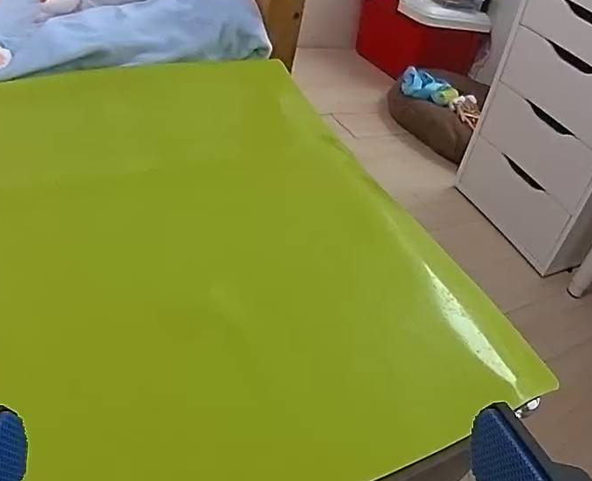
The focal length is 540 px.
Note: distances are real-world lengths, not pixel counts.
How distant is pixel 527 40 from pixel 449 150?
442 millimetres

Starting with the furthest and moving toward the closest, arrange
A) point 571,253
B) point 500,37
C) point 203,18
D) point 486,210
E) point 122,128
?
point 500,37, point 486,210, point 571,253, point 203,18, point 122,128

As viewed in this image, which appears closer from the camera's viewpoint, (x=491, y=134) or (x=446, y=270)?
(x=446, y=270)

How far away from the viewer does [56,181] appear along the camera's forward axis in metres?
0.459

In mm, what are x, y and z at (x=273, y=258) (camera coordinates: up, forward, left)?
(-15, 439, 18)

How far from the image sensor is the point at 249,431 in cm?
31.4

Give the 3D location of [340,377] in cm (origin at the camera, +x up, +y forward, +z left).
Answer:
(-9.2, 35.9, -3.1)

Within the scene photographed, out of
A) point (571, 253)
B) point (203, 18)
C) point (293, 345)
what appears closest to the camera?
point (293, 345)

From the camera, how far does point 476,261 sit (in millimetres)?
1147

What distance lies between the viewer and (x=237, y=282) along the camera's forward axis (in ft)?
1.346

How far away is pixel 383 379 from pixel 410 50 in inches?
62.80

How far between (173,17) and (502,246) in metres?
0.890

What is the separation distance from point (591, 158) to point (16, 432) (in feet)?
3.717

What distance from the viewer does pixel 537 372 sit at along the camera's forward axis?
0.404m

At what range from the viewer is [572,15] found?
0.941 metres

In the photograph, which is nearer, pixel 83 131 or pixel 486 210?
pixel 83 131

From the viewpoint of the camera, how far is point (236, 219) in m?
0.468

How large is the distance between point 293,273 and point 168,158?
186mm

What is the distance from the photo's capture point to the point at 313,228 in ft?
1.576

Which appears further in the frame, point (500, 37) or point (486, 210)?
point (500, 37)

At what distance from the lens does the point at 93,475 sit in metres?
0.268

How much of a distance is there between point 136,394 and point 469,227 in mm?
1062

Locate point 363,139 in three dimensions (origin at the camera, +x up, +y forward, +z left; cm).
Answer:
(27.5, 145.9, -18.6)
